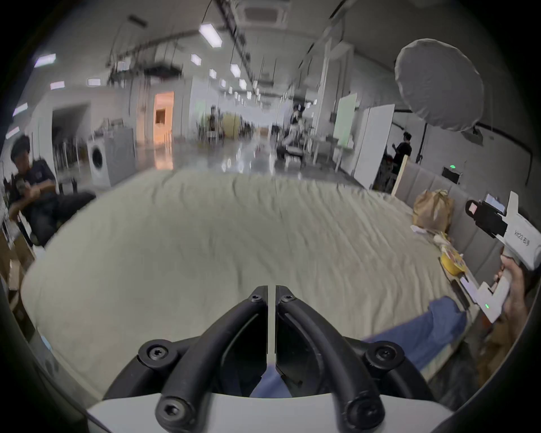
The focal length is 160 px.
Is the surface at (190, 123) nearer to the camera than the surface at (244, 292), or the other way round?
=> I'd say the surface at (244, 292).
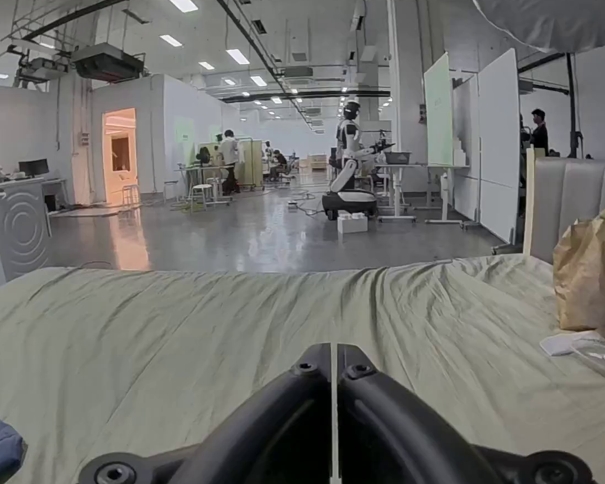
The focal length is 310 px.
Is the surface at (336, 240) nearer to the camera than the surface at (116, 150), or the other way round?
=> I'd say the surface at (336, 240).
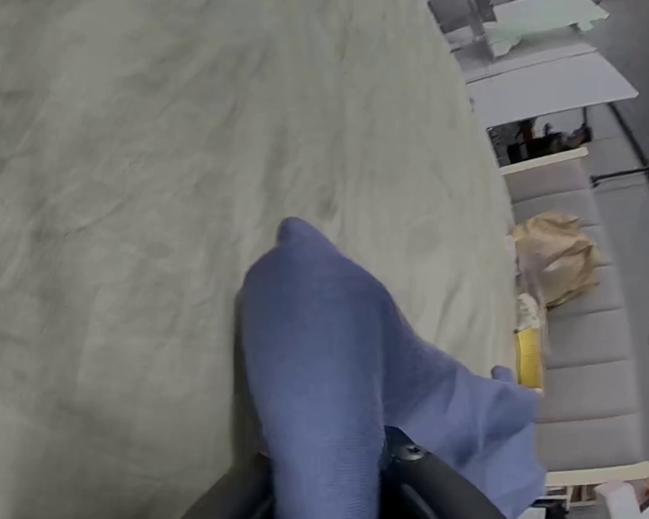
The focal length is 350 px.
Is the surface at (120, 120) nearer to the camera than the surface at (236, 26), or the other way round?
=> I'd say the surface at (120, 120).
